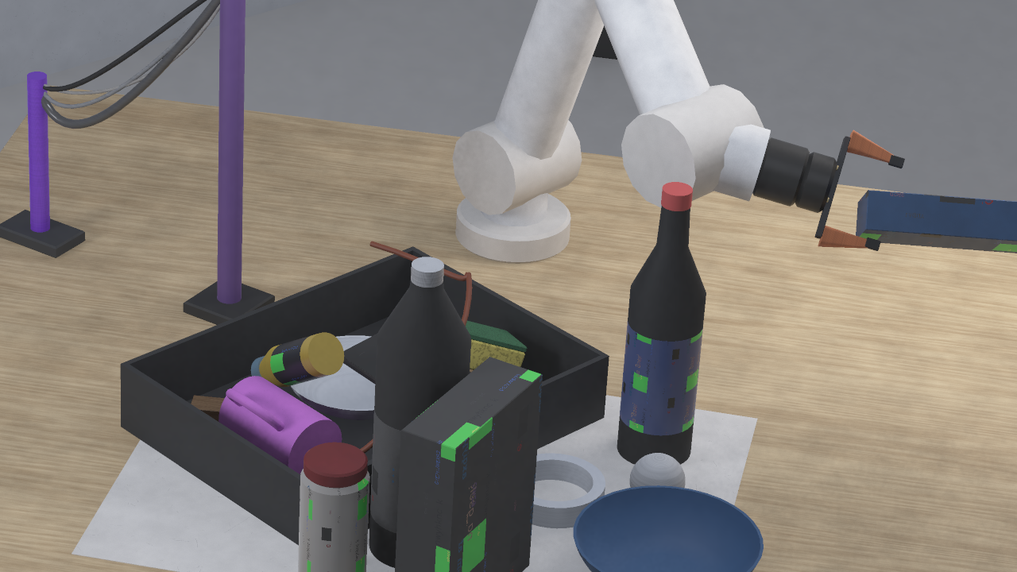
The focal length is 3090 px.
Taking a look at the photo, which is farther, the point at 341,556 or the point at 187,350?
the point at 187,350

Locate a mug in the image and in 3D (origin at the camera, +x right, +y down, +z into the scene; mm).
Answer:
[276,421], at (-228, 133, 3031)

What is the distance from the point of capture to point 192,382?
3190 millimetres

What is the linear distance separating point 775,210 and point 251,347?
0.734m

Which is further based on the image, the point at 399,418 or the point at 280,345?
the point at 280,345

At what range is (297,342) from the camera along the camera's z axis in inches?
122.55

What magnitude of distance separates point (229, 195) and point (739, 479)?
0.628 metres

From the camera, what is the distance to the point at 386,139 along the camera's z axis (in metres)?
3.756

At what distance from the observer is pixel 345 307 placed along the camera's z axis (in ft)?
10.871

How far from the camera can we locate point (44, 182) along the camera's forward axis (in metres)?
3.443

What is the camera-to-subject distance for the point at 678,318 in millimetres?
3051

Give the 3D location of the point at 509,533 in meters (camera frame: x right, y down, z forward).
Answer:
(0.001, 0.233, 2.906)

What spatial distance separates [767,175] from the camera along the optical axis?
310.0 cm

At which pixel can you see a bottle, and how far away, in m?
[300,360], 3.097 m

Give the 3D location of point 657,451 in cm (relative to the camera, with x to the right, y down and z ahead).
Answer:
(15.1, 16.8, 312.5)

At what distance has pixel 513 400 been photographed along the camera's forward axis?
9.270 ft

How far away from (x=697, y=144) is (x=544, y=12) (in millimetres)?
348

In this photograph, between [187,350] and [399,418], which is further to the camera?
[187,350]

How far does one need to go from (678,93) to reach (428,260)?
0.406m
